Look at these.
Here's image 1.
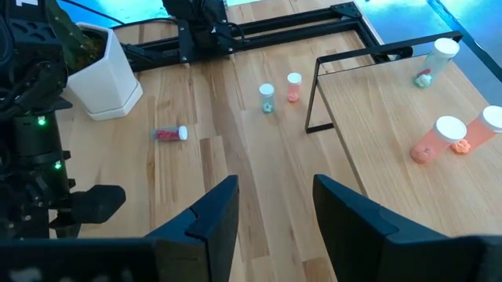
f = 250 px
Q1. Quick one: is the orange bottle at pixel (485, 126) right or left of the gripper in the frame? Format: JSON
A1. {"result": "right"}

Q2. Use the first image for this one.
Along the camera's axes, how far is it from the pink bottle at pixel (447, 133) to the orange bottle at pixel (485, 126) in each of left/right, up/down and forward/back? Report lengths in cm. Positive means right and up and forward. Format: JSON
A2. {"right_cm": 4.5, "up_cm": 0.7, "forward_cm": 1.0}

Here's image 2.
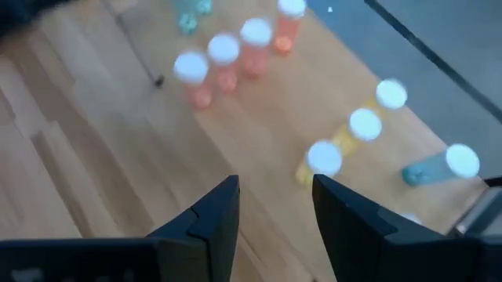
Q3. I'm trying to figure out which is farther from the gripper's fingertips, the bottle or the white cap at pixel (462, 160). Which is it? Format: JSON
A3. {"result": "white cap"}

